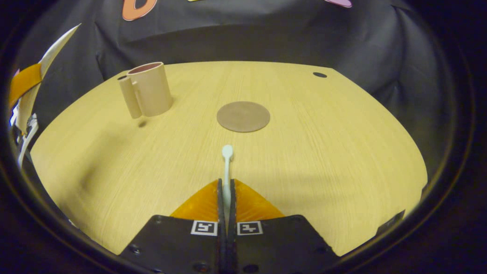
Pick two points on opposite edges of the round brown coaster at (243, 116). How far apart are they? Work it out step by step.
Physical size ~ 9.1 cm
Edge pixels: (216, 116), (270, 116)
Size in pixels = 270 - 216 = 54 px
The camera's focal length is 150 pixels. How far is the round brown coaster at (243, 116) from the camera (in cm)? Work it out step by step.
Depth = focal length * physical size / size in pixels = 150 * 9.1 / 54 = 25.3 cm
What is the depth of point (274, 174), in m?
0.154
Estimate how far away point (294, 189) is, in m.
0.133
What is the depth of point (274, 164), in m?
0.166
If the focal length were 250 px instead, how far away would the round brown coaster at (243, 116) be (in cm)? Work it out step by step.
Depth = focal length * physical size / size in pixels = 250 * 9.1 / 54 = 42.1 cm
